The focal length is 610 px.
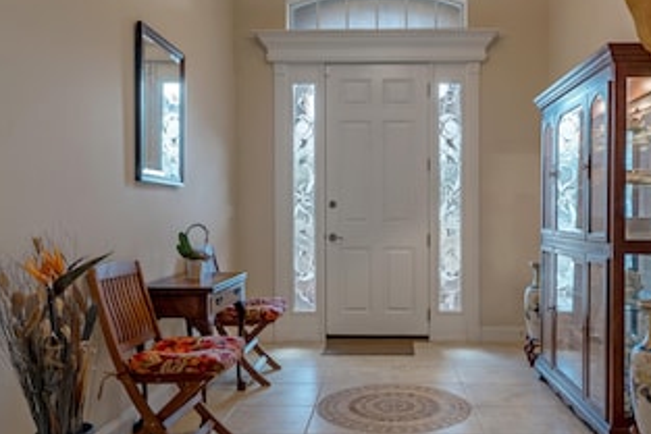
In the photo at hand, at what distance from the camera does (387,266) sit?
511 centimetres

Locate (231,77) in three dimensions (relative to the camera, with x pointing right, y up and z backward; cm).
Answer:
(-75, 115, -509)

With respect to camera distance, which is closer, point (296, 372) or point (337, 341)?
point (296, 372)

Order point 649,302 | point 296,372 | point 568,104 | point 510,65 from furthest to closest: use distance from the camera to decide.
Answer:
point 510,65
point 296,372
point 568,104
point 649,302

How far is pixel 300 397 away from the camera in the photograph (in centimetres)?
364

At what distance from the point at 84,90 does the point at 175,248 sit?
1297 millimetres

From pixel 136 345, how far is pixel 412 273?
2.74m

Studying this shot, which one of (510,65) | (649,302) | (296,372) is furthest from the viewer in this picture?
(510,65)

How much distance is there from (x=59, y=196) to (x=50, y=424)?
93cm

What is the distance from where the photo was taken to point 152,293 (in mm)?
3199

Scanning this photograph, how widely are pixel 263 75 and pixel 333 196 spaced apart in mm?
1175

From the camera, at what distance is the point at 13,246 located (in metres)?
2.23

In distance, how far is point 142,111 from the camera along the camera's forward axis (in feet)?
10.7

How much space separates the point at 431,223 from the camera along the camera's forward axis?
5052 millimetres

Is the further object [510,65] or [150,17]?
[510,65]

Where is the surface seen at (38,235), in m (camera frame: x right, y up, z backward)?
(-1.05, -0.07, -2.37)

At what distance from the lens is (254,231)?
204 inches

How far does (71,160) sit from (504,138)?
11.4 feet

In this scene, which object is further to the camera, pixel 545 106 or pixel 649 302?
pixel 545 106

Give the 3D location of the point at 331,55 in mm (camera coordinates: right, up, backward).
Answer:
(72, 1348, -5043)

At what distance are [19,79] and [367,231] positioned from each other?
10.6 ft

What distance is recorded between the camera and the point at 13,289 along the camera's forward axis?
2.20m

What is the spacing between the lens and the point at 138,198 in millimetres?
3281
